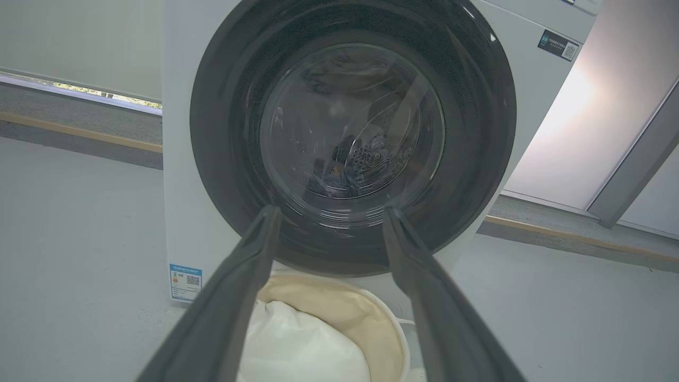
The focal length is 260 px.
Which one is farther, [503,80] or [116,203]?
[116,203]

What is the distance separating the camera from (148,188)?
1045 mm

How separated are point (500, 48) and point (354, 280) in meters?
0.49

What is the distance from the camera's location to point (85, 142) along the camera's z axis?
3.782ft

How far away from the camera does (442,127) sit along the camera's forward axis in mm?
429

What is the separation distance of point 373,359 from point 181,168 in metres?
0.50

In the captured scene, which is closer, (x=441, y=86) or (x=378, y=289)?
(x=441, y=86)

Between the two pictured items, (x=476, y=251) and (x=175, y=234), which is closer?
(x=175, y=234)

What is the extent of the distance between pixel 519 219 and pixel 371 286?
116.1 cm

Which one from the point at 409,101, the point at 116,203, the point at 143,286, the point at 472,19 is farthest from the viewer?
the point at 116,203

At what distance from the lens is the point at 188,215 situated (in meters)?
0.50

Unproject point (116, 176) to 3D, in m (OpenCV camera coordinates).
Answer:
(-0.904, -0.024, 1.063)

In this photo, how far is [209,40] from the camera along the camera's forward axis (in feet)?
1.17

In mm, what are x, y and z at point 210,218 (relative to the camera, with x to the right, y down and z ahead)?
(-239, 68, 499)

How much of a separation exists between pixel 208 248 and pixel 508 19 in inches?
25.45

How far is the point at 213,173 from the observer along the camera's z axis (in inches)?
16.56

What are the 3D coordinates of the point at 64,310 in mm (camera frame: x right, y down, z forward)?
(-605, 287, 555)

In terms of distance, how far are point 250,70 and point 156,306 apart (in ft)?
1.98

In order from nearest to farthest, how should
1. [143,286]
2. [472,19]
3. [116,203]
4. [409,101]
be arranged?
[472,19] < [409,101] < [143,286] < [116,203]

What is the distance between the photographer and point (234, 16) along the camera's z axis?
339 millimetres

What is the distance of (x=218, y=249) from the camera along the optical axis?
1.760ft

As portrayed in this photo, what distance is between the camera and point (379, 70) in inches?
16.26

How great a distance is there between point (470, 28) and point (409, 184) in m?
0.27
